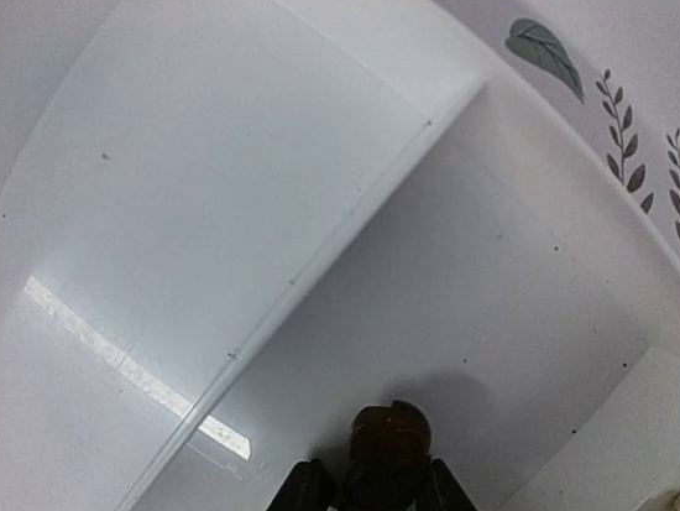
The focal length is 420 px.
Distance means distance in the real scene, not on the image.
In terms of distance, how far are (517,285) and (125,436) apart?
103mm

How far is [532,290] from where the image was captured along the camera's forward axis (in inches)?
3.35

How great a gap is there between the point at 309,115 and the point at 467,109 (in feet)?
0.107

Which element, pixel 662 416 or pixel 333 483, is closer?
pixel 662 416

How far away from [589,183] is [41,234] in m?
0.116

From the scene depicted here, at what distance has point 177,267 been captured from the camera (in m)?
0.087

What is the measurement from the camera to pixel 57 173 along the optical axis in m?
0.085

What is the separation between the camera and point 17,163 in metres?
0.085

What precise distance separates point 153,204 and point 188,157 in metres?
0.013

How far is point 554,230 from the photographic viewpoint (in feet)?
0.269

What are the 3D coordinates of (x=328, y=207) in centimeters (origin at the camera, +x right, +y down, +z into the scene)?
(-0.2, -1.0, 8.4)

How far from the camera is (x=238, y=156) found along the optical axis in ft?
0.274

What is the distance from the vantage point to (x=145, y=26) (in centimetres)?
8.0

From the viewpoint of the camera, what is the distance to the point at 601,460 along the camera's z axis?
7.7 centimetres

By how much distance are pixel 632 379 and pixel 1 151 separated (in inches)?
6.88

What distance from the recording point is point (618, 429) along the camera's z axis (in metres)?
0.079

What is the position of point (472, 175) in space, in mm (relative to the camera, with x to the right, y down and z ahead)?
(27, -16, 82)

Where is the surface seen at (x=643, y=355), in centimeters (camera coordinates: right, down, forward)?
(7.7, 2.5, 8.5)
